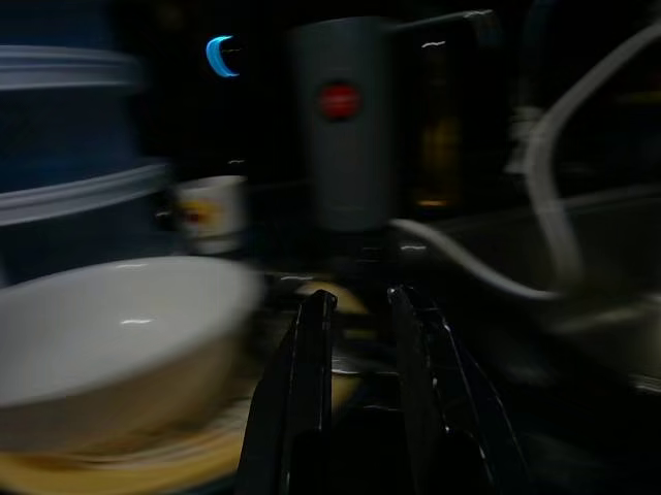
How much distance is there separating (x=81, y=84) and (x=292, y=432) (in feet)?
1.256

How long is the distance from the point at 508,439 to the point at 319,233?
0.483 metres

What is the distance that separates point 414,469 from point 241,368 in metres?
0.167

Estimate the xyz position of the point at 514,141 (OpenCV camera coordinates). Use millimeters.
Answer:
(273, -158, 644)

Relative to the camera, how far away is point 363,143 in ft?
1.598

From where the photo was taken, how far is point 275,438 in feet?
0.214

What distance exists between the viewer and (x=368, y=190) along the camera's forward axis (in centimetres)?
50.8

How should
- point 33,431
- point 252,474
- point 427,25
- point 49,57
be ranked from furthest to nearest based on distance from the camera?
1. point 427,25
2. point 49,57
3. point 33,431
4. point 252,474

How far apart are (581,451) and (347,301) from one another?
0.486 ft

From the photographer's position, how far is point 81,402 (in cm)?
15.3

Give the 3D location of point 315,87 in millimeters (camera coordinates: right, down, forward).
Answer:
(-23, -176, 470)

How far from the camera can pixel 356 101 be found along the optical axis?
469mm

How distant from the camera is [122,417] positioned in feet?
0.549

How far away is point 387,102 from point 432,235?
0.588 feet

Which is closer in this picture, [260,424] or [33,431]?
[260,424]

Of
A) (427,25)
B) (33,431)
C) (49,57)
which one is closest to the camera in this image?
(33,431)

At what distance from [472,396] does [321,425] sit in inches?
1.01

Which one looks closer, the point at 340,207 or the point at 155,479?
the point at 155,479

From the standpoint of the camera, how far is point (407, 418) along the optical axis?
81 millimetres

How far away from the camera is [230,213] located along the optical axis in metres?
0.490

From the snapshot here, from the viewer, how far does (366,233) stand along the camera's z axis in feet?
1.717

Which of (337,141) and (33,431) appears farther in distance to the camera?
(337,141)

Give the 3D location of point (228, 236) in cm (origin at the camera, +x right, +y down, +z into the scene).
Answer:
(-12.6, -1.0, 49.5)
